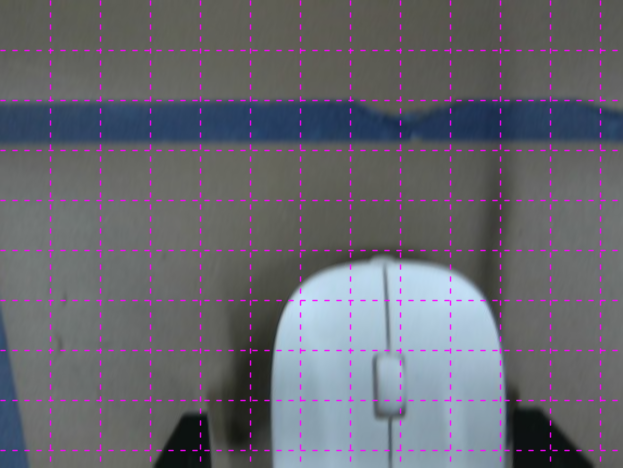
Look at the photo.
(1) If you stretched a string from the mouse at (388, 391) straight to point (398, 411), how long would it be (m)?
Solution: 0.005 meters
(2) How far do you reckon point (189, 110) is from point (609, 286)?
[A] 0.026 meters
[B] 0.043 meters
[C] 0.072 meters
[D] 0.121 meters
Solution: [D]
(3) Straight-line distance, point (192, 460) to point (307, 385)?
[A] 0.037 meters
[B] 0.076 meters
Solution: [A]
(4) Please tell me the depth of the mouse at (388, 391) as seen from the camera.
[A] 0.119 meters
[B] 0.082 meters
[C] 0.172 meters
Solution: [A]
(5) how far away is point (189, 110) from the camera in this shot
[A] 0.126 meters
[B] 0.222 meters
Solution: [A]
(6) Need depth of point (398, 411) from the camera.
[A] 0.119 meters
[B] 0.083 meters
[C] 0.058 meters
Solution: [A]
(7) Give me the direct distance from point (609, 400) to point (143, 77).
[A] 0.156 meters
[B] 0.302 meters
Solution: [A]
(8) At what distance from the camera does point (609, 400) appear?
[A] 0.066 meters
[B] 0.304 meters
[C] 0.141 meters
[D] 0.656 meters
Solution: [C]
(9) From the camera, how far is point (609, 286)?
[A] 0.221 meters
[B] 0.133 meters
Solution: [B]
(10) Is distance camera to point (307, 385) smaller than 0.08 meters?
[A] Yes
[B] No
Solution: [B]
